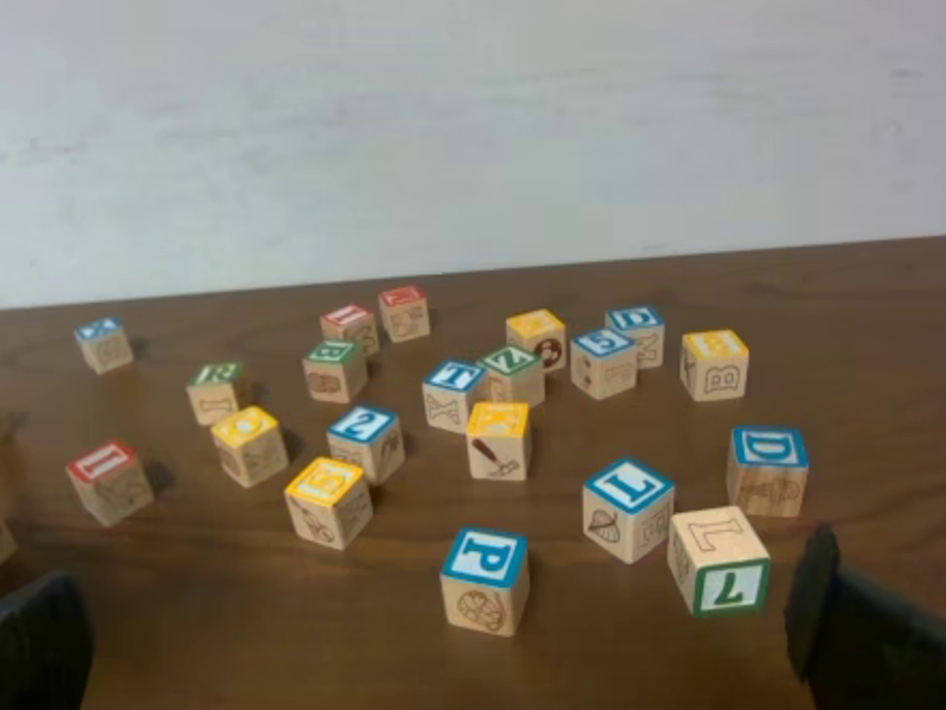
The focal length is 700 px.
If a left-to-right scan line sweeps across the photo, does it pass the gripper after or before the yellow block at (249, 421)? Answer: after
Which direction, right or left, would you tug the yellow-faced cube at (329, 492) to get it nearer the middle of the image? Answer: right
